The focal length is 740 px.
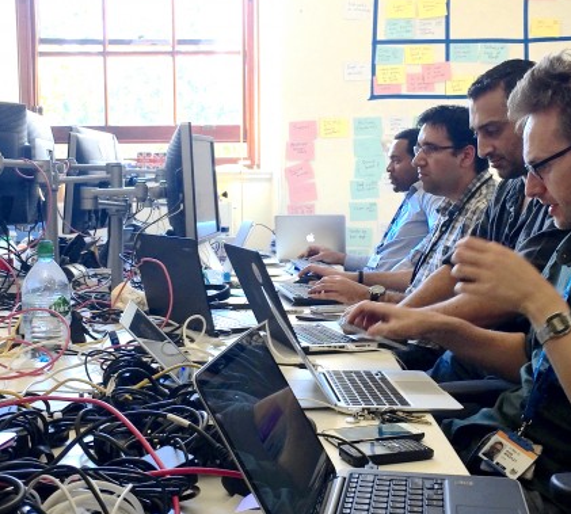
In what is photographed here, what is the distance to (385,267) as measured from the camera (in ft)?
10.8

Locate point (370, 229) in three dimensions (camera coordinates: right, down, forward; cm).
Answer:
(46, -15, 401)

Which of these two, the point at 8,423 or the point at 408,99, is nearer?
the point at 8,423

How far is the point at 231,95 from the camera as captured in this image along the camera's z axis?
431cm

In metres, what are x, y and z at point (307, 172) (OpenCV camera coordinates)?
(0.12, -0.45, 3.95)

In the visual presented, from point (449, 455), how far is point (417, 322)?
0.62 metres

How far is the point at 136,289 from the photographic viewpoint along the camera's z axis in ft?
7.25

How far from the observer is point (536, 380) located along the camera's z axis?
1.27m

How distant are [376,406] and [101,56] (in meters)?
3.50

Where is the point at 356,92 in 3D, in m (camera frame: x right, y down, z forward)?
(0.37, -0.87, 3.92)

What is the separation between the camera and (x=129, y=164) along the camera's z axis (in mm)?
3112

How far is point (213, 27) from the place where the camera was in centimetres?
427

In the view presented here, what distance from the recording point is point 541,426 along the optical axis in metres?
1.27

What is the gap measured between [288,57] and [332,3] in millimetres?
365

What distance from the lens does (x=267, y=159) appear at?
13.6 feet

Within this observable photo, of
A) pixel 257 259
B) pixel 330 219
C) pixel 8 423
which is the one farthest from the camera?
pixel 330 219

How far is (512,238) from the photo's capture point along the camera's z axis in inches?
76.4

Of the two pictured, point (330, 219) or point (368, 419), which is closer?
point (368, 419)

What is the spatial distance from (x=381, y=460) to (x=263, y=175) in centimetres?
312

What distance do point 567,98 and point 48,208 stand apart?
57.6 inches

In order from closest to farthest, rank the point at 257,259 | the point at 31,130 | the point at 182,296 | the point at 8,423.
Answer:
1. the point at 8,423
2. the point at 257,259
3. the point at 182,296
4. the point at 31,130

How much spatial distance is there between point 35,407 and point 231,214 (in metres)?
2.87

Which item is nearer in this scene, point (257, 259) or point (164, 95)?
point (257, 259)
